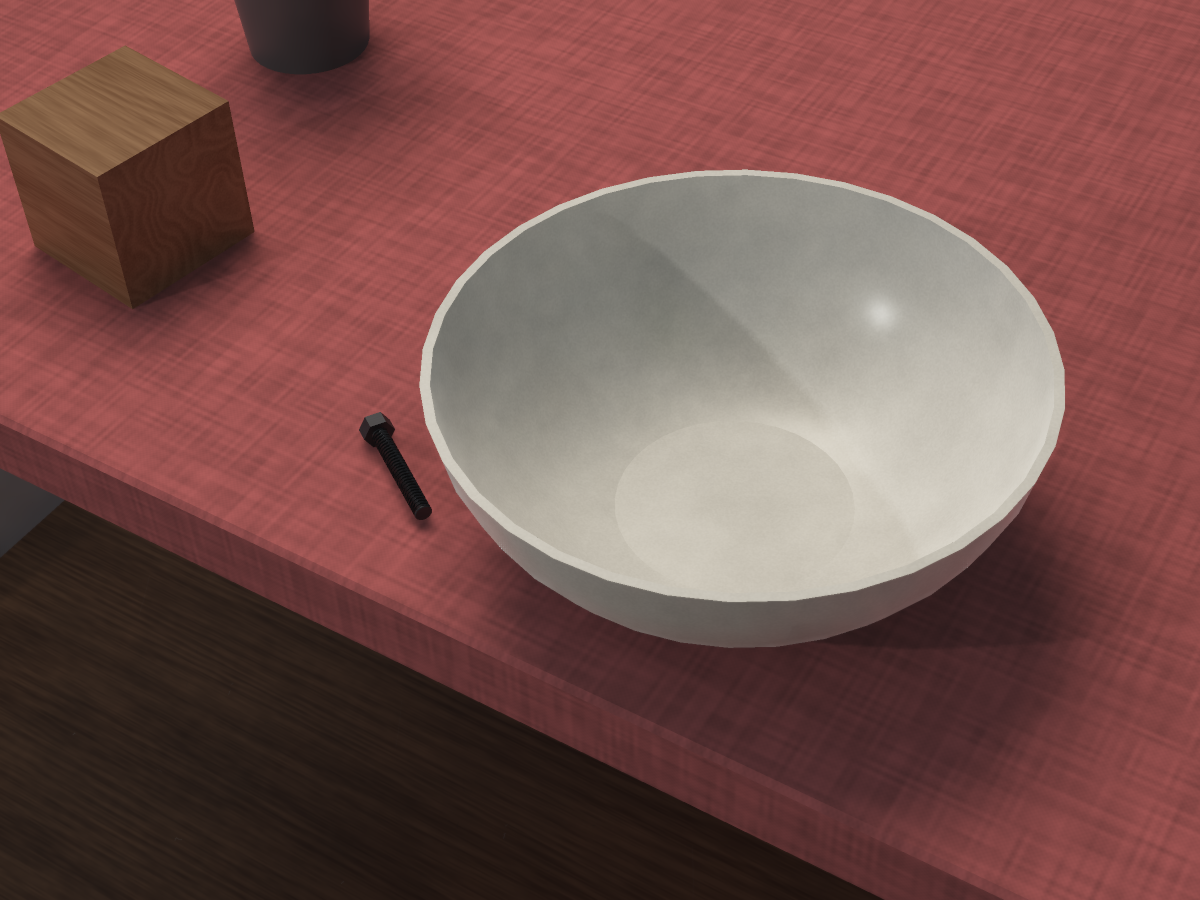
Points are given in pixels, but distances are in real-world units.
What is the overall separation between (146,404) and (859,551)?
0.800 feet

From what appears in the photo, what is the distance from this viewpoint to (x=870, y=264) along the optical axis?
0.590 metres

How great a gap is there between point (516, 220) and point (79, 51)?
0.226 metres

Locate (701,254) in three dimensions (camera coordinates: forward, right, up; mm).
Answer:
(603, 34, 65)

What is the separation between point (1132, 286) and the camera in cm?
64.5

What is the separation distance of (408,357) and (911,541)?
18.9cm

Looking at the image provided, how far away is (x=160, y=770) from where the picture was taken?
133.0cm

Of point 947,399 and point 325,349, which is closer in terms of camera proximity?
point 947,399

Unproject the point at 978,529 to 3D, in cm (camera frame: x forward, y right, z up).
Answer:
(47.7, 9.9, -2.1)

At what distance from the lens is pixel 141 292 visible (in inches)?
25.59

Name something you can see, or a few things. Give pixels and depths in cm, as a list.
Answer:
- bowl (741, 403): 59.9 cm

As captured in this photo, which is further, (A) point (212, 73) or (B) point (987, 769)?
(A) point (212, 73)

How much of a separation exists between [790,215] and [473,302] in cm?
11.1

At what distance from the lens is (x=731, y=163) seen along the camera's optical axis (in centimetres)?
70.3

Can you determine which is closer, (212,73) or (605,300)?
(605,300)

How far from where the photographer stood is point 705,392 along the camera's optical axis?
1.974ft

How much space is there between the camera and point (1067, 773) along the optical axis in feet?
1.635

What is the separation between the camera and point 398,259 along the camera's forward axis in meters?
0.667
